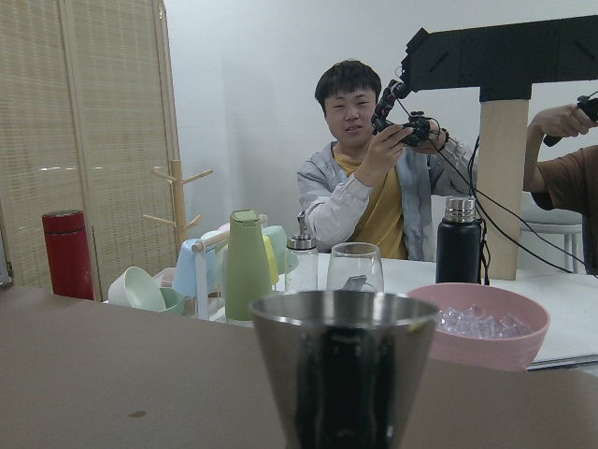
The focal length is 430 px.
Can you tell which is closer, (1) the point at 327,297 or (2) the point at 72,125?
(1) the point at 327,297

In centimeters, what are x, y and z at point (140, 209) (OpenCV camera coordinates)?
(-64.7, -7.3, 176.9)

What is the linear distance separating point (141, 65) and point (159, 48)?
0.410 ft

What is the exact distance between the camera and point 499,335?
59.4cm

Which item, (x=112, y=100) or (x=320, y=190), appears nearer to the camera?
(x=320, y=190)

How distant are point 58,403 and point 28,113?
3.820 feet

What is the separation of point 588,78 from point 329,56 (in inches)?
64.94

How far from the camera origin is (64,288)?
28.75 inches

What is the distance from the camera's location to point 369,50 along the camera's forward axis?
225.4 centimetres

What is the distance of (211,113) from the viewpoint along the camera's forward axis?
263.6cm

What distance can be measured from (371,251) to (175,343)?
0.891 feet

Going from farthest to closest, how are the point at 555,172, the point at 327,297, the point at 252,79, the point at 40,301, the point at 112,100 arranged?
the point at 252,79, the point at 112,100, the point at 555,172, the point at 40,301, the point at 327,297

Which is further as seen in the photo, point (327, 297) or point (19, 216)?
point (19, 216)

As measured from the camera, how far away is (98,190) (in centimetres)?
158.7

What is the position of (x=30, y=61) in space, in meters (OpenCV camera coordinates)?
(-0.800, -0.492, 1.285)

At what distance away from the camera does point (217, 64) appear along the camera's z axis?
2561mm

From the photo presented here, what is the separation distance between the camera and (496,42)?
35.51 inches

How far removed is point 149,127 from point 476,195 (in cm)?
130.7

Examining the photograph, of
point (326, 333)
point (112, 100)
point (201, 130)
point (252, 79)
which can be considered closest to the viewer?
point (326, 333)

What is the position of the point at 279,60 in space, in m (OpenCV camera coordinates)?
(-0.110, -0.930, 2.426)

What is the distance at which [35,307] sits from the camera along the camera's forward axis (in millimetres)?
641

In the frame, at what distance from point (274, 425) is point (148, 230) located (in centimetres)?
157.1

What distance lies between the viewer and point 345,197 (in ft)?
3.77
